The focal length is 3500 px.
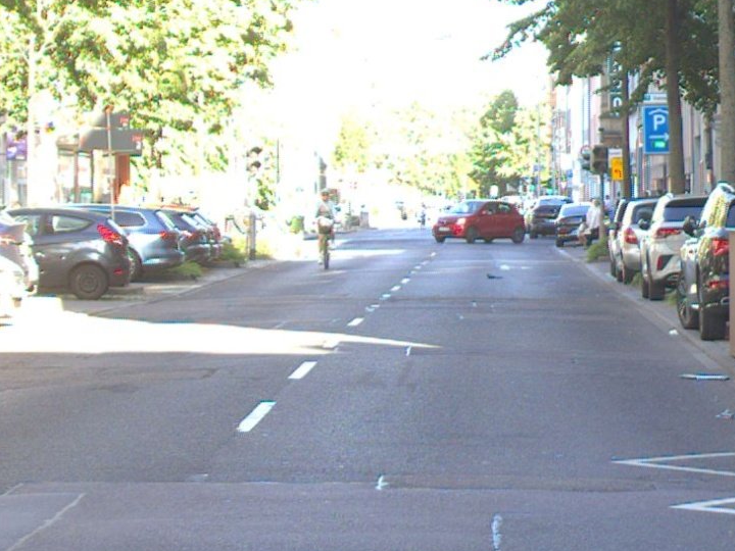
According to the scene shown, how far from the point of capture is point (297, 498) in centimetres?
1872

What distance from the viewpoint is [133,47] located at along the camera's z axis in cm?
5823

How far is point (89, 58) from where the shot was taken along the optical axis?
198 ft

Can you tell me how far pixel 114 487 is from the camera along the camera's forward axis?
762 inches

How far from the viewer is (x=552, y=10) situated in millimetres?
61206

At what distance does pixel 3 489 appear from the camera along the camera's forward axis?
19.3 metres

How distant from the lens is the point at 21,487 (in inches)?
770

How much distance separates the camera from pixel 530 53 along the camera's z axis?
193 feet

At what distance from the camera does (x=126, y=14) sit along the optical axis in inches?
1945
